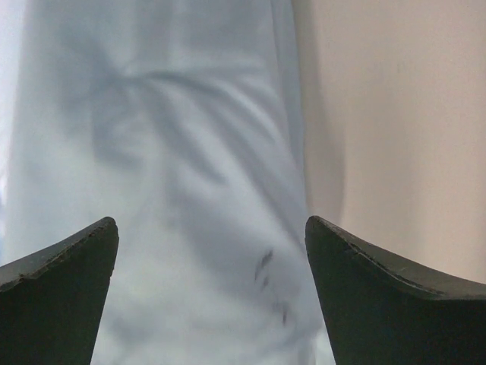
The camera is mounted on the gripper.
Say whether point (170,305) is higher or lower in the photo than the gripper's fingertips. lower
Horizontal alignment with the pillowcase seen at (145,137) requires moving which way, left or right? left
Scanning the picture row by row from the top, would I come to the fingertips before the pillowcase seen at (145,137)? no
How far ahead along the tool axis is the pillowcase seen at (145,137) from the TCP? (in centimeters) 7.9
